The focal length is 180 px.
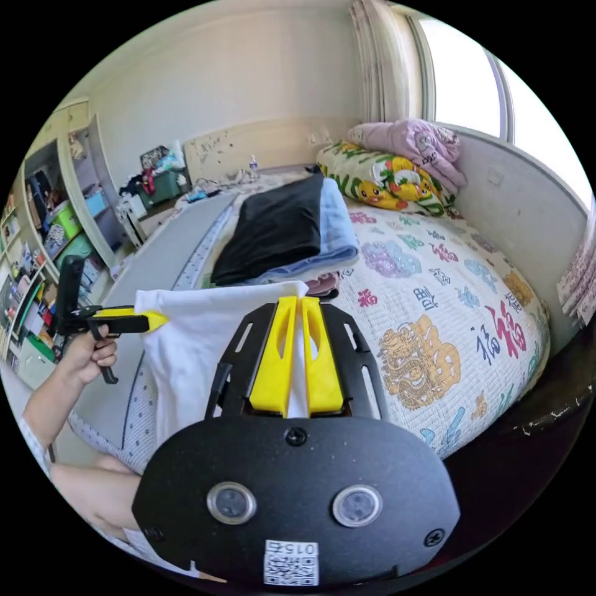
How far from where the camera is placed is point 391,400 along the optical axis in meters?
0.33
